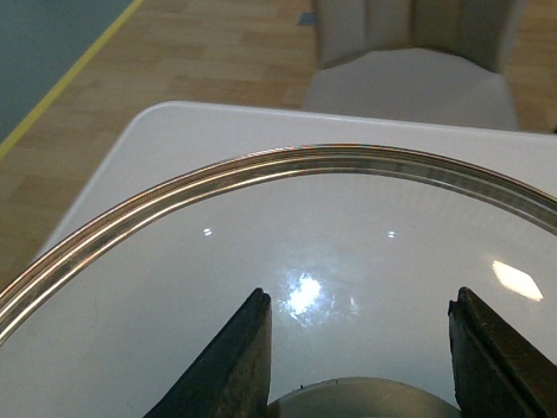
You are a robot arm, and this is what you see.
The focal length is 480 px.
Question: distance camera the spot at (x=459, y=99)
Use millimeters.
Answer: 1014 mm

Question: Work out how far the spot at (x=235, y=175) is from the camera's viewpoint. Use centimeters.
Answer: 18 cm

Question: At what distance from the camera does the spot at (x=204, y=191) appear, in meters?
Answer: 0.18 m

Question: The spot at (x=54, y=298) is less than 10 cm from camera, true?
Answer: No

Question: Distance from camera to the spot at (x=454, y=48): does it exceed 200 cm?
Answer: No

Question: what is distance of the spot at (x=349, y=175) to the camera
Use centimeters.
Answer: 18 cm

